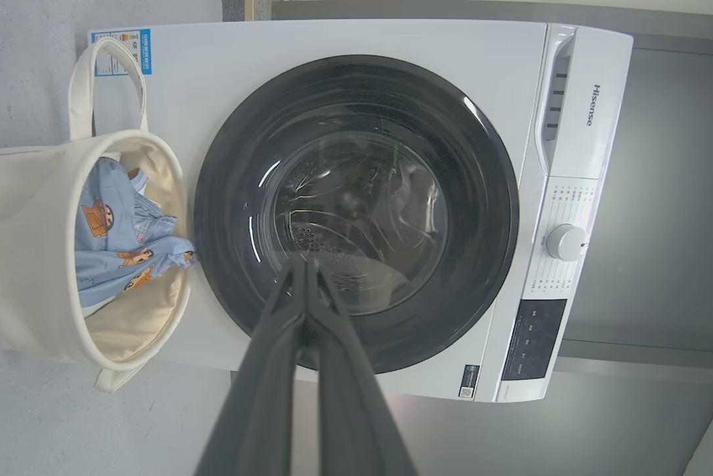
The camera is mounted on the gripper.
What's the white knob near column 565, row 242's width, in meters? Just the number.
0.052
